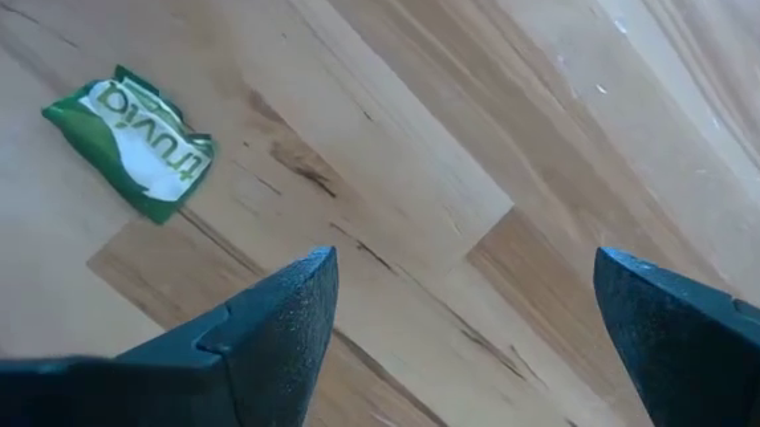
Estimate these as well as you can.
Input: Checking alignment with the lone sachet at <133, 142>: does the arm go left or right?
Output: Left.
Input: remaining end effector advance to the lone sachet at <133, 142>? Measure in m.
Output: 0.052 m.
